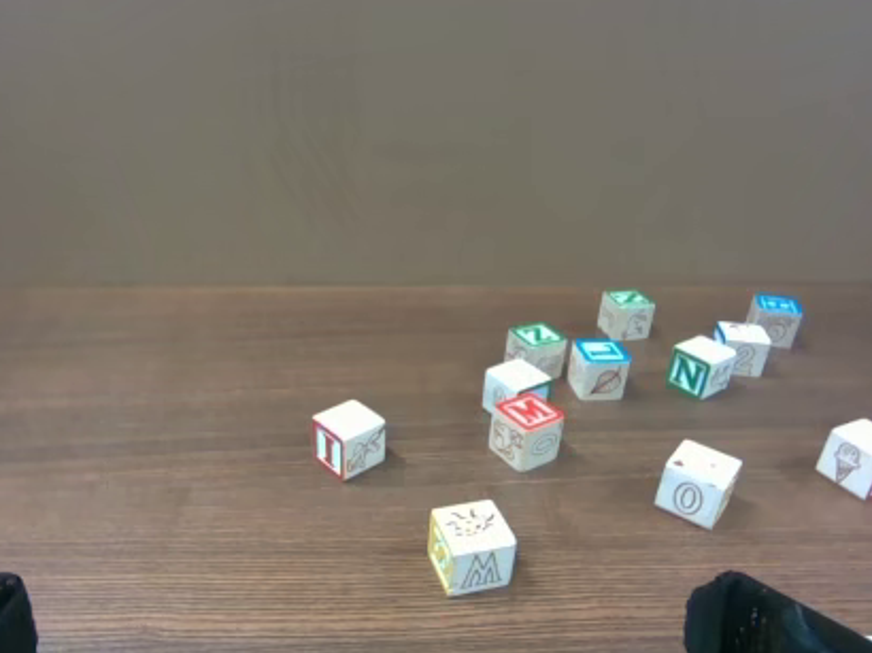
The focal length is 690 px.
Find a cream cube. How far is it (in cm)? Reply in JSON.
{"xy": [866, 460], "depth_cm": 37.0}
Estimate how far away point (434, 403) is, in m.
0.46
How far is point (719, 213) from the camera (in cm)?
60.8
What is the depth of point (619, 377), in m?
0.46
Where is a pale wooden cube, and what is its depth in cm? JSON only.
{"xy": [473, 545], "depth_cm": 30.7}
